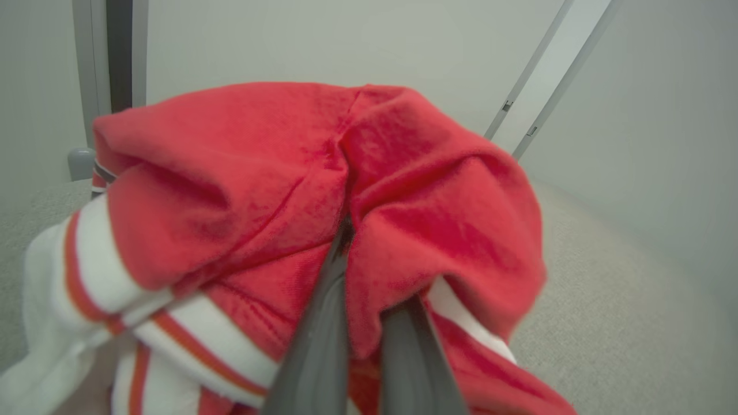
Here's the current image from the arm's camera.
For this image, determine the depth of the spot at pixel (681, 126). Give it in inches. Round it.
25
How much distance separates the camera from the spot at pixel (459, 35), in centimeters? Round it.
73
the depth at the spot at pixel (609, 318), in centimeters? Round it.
30
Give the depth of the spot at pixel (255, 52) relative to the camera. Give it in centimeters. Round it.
48
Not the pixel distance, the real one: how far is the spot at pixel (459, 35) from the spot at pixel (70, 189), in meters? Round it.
0.83
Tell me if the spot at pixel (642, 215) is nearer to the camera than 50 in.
yes
